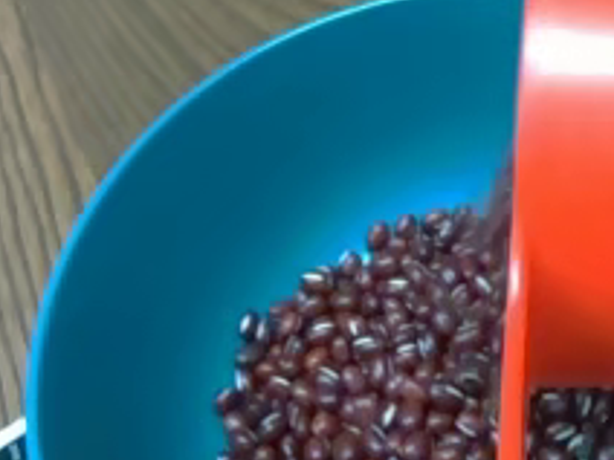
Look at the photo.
Work out how much farther the spot at pixel [192, 53] lies from the camera than the spot at pixel [154, 212] does. Give it in mm. Reply in plain English. Answer: Just about 168 mm.
Work out how much farther the spot at pixel [82, 10] lies from the camera than the spot at pixel [320, 99] does. Give it in mm. Reply in plain English. Answer: Just about 185 mm.
Give the depth of the spot at pixel [253, 183] relative to the camera. Give it in mm. Reply in plain English. Answer: About 244 mm from the camera.
Distance of the spot at pixel [401, 452] from the lens, in mm? Reply in plain English. Answer: 220 mm or so.
the spot at pixel [331, 426] further than 550 mm from cam Answer: no
How far is the spot at pixel [192, 53] from the spot at pixel [320, 99], in mm? Reply in plain English. Answer: They're about 164 mm apart.
